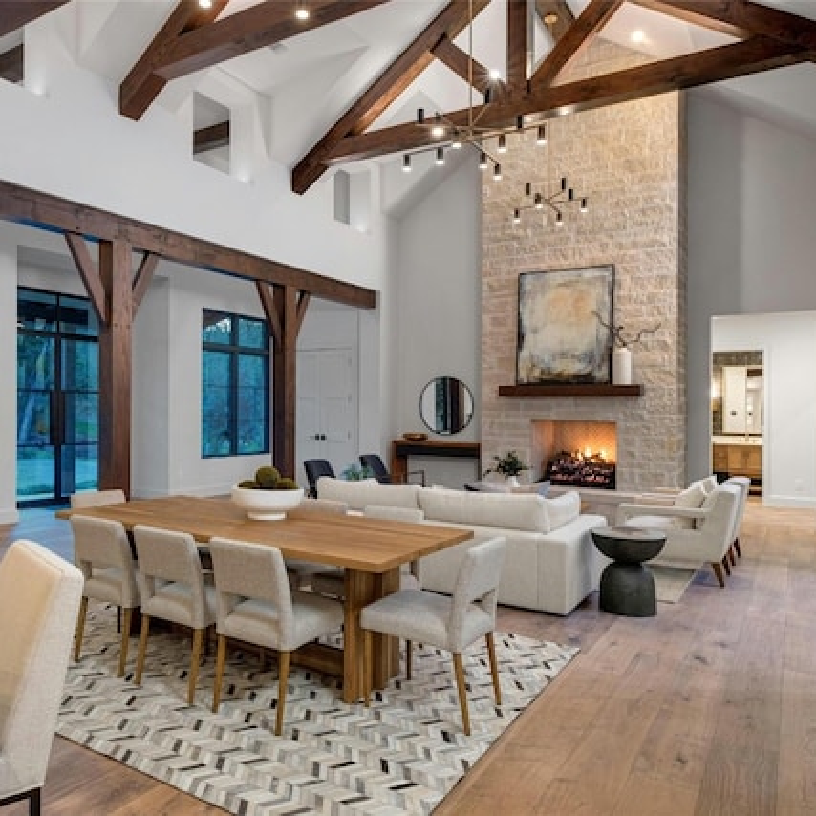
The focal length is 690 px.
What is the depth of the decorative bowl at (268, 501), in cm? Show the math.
Edge pixels: (231, 497), (303, 499)
Physical span ≈ 36.7 cm
Apparent span = √((303 - 231)² + (499 - 497)²) = 72 px
Distance = focal length · physical span / apparent span = 690 · 36.7 / 72 = 351.7 cm
